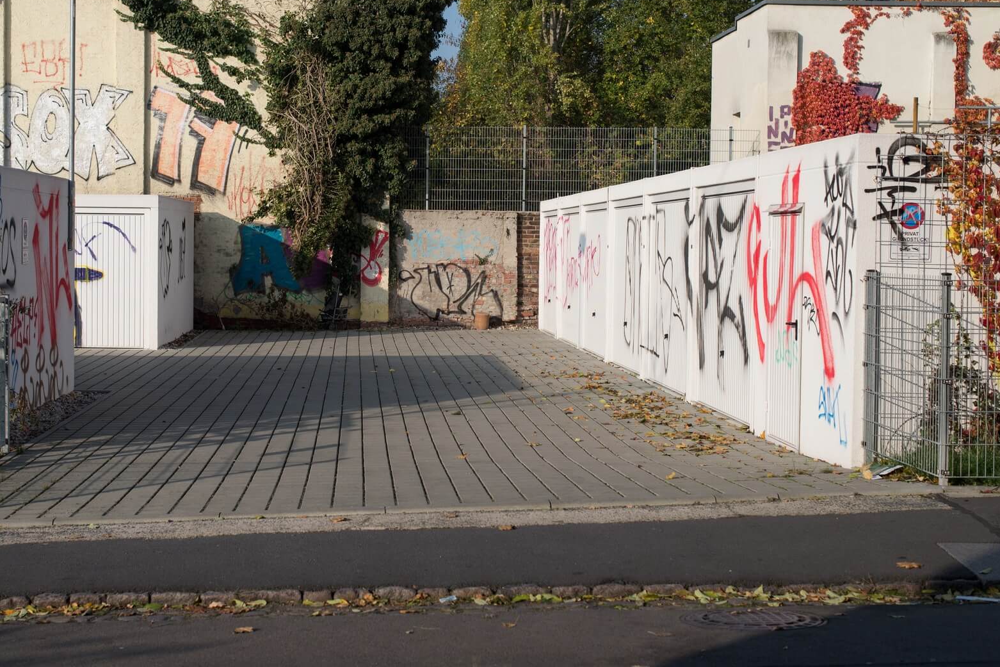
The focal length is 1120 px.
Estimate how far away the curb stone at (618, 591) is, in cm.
593.8
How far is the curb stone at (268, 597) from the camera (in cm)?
589.1
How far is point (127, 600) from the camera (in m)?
5.852
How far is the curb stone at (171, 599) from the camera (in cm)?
587.1
